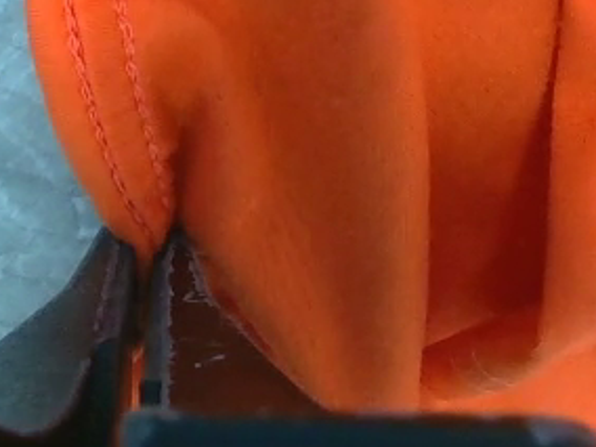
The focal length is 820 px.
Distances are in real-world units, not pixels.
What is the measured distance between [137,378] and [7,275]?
7.8 cm

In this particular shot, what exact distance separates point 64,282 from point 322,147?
2.22 inches

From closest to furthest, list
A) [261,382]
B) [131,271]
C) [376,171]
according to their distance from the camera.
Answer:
[261,382], [131,271], [376,171]

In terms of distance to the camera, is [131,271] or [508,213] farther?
[508,213]

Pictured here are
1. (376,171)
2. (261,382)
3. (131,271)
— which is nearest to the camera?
(261,382)

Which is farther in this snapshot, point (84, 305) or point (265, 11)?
point (265, 11)

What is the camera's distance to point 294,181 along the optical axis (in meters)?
0.14

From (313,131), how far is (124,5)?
3.8 centimetres

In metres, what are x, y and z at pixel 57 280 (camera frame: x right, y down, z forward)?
(-0.046, 0.011, 0.154)

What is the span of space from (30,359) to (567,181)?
10.1 cm

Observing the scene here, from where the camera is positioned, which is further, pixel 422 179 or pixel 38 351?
pixel 422 179

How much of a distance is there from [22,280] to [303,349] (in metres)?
0.06

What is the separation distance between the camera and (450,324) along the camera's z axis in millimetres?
170

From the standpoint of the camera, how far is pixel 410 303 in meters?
0.16

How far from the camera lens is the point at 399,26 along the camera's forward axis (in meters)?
0.13

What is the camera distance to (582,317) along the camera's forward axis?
0.527 feet

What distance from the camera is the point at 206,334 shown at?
3.75 inches

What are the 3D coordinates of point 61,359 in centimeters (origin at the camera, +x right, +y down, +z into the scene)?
(-2.5, 1.4, 8.5)

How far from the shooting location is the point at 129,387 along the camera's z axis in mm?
82

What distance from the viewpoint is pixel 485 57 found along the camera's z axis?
0.14m

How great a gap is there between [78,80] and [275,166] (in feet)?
0.12

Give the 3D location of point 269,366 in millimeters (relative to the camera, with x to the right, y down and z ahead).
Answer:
(-3, 15, 88)

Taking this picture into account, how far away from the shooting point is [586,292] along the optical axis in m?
0.16
